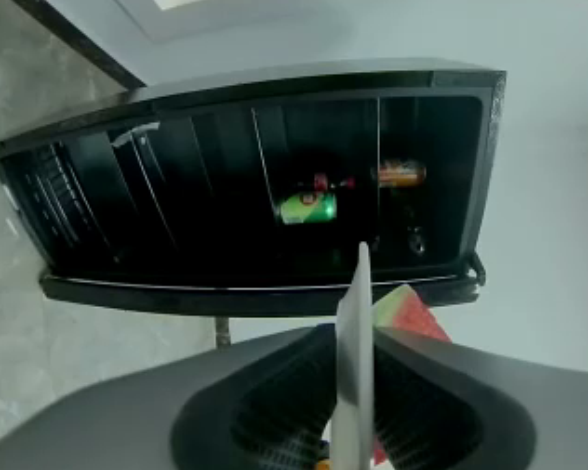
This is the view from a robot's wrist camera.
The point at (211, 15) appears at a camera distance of 58 centimetres.
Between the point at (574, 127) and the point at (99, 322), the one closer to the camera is the point at (99, 322).
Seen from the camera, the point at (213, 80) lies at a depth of 40 centimetres.
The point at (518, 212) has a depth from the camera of 123 centimetres.
